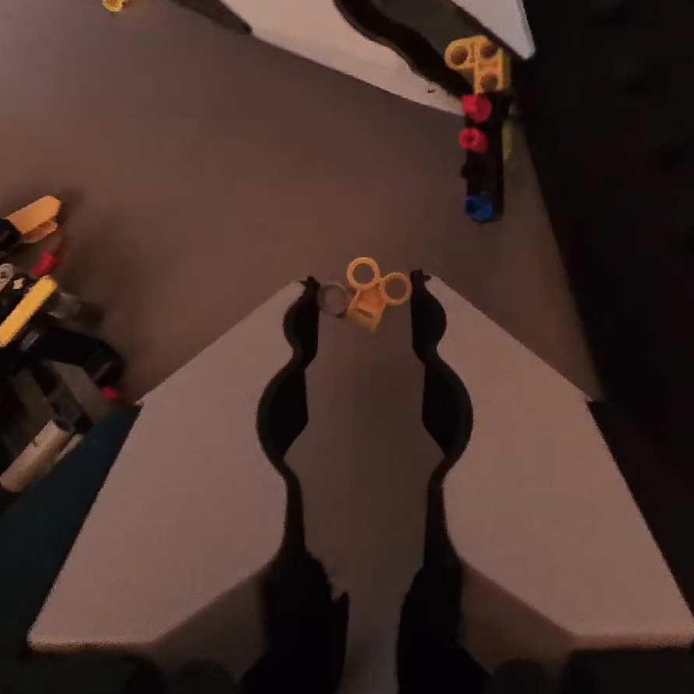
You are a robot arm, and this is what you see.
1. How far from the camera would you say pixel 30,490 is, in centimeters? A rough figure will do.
Estimated at 8 cm.
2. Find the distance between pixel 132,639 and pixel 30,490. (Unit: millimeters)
I get 28 mm.
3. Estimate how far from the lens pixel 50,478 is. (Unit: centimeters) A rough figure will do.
It's roughly 8 cm from the lens.
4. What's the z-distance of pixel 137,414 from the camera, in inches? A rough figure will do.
Around 4 in.
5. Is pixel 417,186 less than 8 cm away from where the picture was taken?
no
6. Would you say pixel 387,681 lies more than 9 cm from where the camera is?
yes
